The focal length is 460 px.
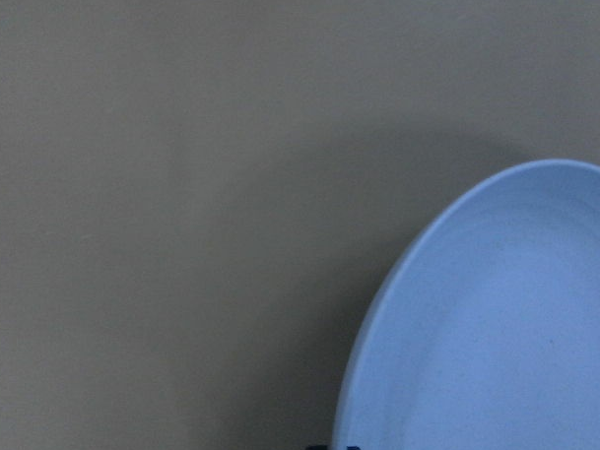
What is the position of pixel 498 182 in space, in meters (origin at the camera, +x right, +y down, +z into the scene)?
(0.085, -0.018, 0.196)

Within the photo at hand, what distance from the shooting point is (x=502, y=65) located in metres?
0.24

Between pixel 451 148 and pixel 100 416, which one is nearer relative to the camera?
pixel 100 416

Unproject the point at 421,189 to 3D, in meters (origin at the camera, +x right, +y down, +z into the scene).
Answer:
(0.060, -0.018, 0.228)

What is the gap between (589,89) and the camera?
0.24 m

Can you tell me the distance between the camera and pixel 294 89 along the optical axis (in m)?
0.22

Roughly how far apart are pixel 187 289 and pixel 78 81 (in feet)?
0.34

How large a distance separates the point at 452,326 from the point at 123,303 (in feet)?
0.48

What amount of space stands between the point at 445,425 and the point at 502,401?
0.03 metres

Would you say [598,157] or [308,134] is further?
[598,157]

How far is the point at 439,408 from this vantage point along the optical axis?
0.19 m

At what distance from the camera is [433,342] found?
19.6 centimetres

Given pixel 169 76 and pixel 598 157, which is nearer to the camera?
pixel 169 76

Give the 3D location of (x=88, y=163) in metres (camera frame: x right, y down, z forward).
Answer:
(-0.092, -0.027, 0.200)

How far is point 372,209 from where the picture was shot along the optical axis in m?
0.22

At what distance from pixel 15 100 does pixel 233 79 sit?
93 mm

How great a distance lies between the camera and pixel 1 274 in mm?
194

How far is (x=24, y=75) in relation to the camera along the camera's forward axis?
0.20m

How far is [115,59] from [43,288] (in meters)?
0.10

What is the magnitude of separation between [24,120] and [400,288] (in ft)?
0.57

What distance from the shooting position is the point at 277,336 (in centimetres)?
21.4
